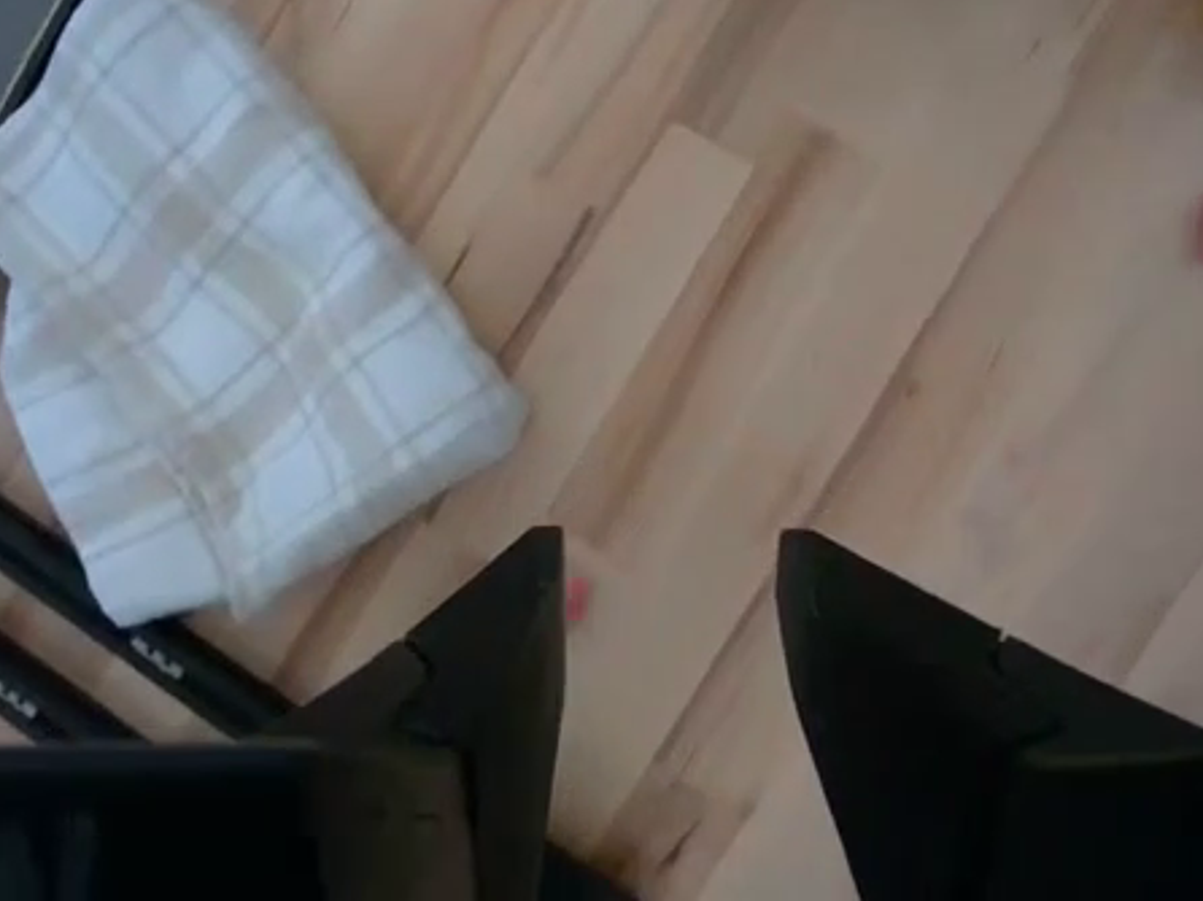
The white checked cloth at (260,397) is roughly 18.1 cm across.
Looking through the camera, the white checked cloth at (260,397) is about 36.3 cm away.
